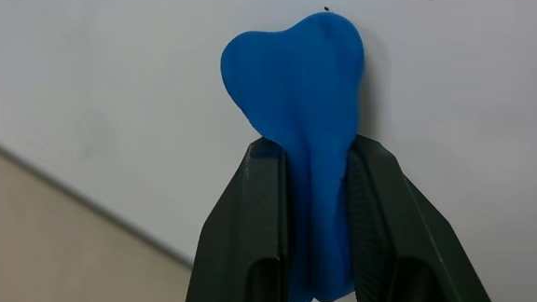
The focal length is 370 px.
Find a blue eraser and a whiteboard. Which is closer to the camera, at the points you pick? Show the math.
Blue eraser: pixel (292, 79), depth: about 9.1 cm
Whiteboard: pixel (80, 14), depth: about 11.9 cm
Depths: 9.1 < 11.9
Closer: blue eraser
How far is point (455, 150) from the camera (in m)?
0.10
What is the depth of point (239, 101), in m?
0.09
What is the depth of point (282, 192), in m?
0.07
